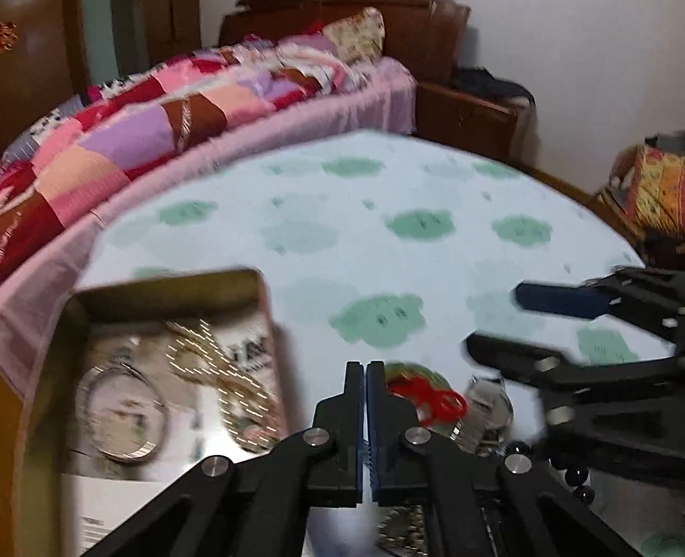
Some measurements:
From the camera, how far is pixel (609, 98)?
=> Approximately 1.046 m.
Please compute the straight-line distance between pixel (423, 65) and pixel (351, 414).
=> Approximately 1.788 m.
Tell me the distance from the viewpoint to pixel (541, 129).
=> Approximately 1.418 m.
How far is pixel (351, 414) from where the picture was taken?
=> It's roughly 0.089 m from the lens.
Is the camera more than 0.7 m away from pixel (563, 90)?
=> yes
